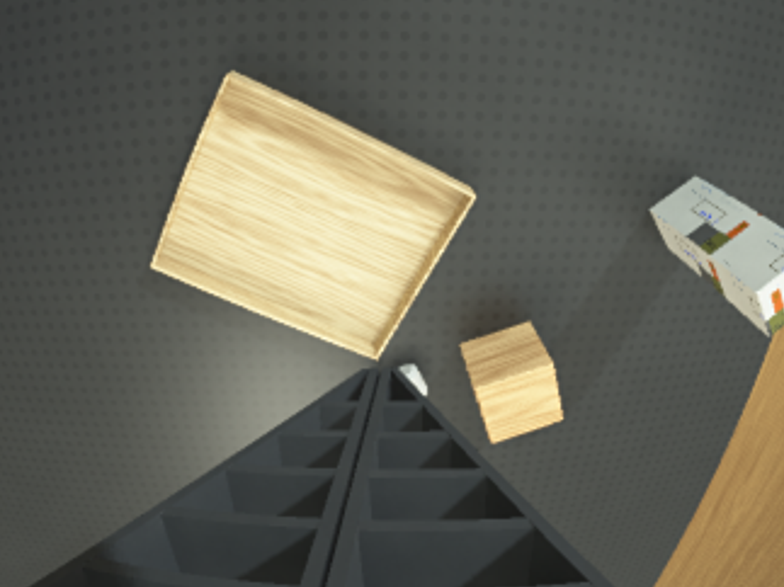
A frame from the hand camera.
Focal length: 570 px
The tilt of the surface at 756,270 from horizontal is 90 degrees.
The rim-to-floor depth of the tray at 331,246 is 1.5cm.
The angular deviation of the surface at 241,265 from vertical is 90 degrees.
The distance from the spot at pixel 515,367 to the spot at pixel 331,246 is 13.1cm.
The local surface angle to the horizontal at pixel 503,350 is 90 degrees.
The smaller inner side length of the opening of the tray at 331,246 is 11.6cm.
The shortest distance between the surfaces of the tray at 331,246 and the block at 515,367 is 5.0cm.
